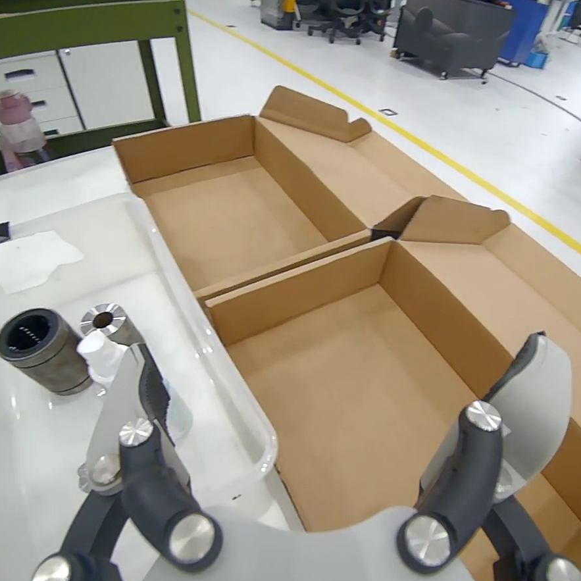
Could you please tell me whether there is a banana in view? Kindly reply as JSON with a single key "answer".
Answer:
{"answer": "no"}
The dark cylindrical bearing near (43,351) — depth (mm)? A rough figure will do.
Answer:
around 240mm
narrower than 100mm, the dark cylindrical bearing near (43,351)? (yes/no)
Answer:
yes
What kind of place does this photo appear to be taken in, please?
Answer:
A workshop or lab
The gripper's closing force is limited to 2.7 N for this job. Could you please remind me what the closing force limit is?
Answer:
2.7 N
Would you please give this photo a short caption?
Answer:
Gripper above open cardboard boxes and a plastic bin
